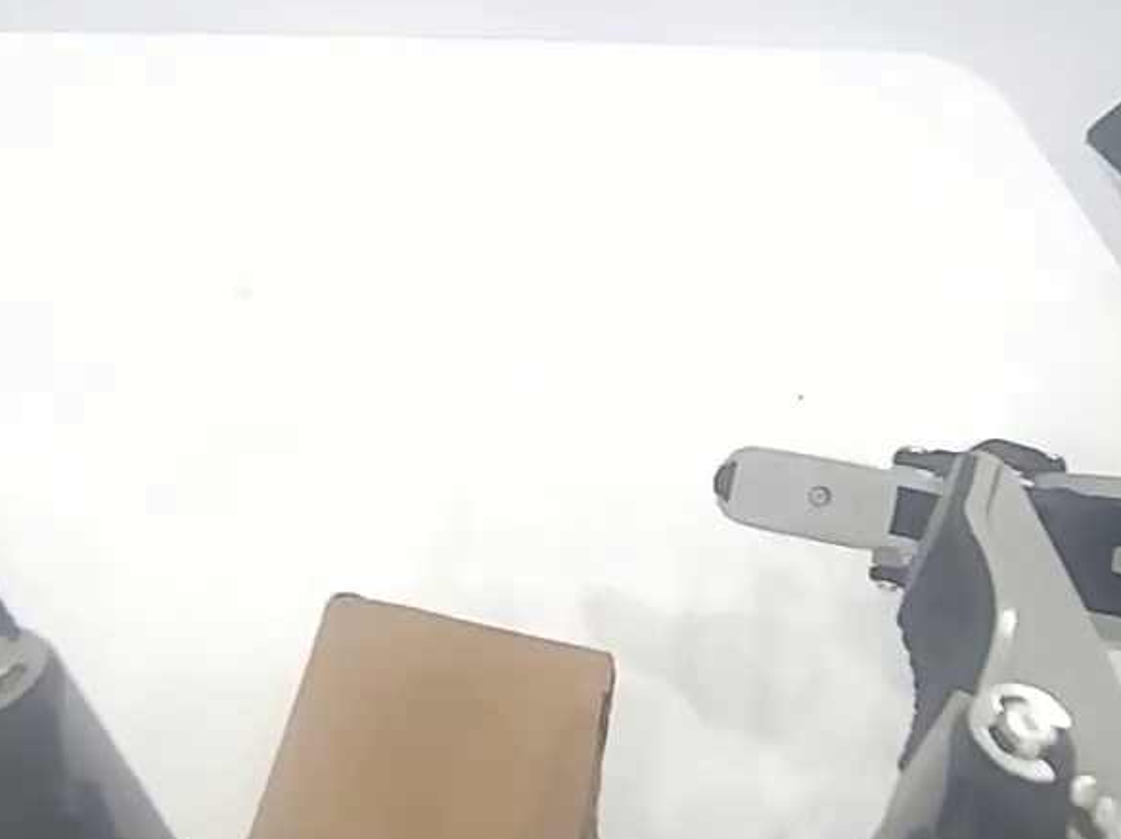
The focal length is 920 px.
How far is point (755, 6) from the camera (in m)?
1.899
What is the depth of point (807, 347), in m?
0.442
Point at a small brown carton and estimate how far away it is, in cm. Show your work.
Position in the image: (428, 809)
Opposite edges: (273, 764), (596, 838)
Apparent size = √((596 - 273)² + (838 - 764)²) = 331 px
True size ≈ 8.2 cm
Depth = focal length · true size / apparent size = 920 · 8.2 / 331 = 22.8 cm
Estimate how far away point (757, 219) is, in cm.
48.4
